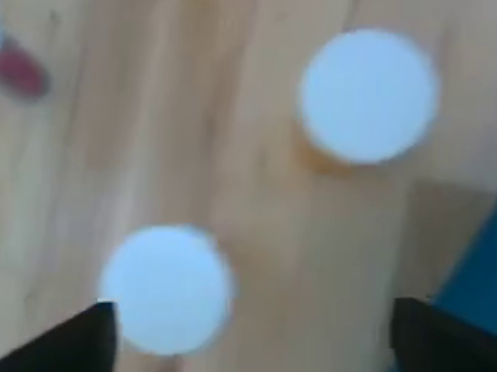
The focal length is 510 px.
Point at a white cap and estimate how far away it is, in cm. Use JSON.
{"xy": [166, 287], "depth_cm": 17.4}
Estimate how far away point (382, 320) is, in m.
0.24
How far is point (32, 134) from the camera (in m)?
0.25
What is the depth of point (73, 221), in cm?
24.7
